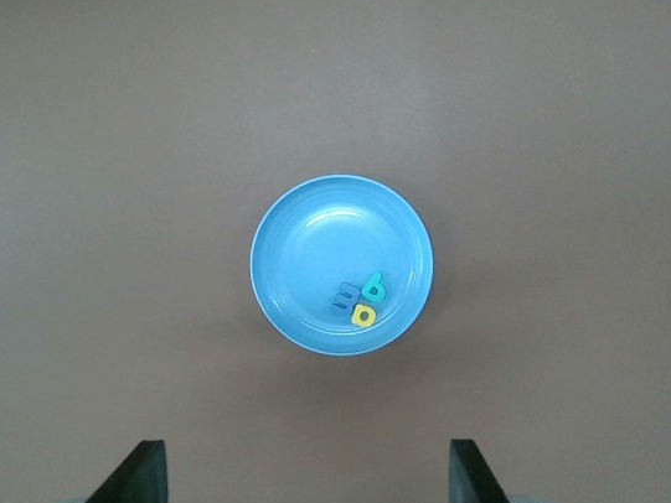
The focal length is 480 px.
camera depth of the spot at pixel (320, 177): 50.2 cm
the blue plate at (310, 232) depth value: 53.5 cm
the spot at pixel (579, 155) z-depth: 52.0 cm
range to the spot at pixel (288, 89): 52.5 cm
camera range to the spot at pixel (41, 25): 52.8 cm
the spot at pixel (399, 454) ↔ the blue plate at (310, 232) distance: 28.5 cm
the spot at pixel (399, 454) z-depth: 56.5 cm
camera depth of the spot at pixel (412, 424): 56.0 cm
